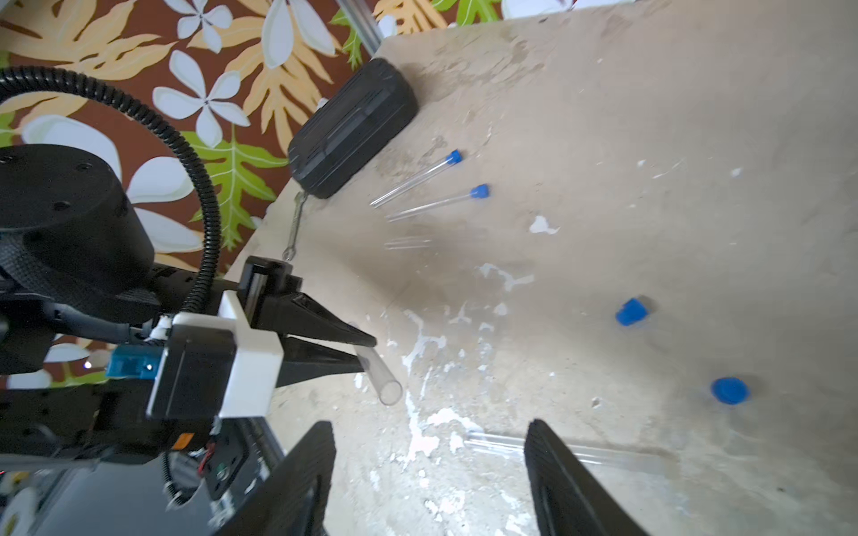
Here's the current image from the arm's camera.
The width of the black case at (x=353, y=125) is 13.3 cm.
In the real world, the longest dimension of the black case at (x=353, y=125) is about 24.0 cm.
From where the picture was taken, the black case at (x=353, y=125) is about 49.0 cm away.
